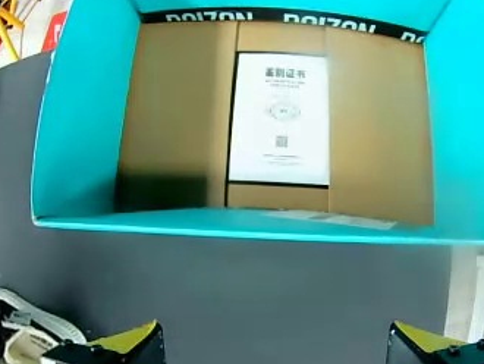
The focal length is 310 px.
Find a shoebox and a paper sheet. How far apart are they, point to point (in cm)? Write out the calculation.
Shoebox: at (461, 93), depth ~ 27.4 cm
Paper sheet: at (280, 115), depth ~ 34.6 cm
Difference in the image plane ~ 19.6 cm
Depth difference = 34.6 - 27.4 = 7.2 cm
Distance = sqrt(difference in the image plane**2 + depth difference**2) = sqrt(19.6**2 + 7.2**2) = 20.9 cm
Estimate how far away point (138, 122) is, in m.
0.341
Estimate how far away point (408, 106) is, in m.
0.346
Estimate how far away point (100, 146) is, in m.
0.292
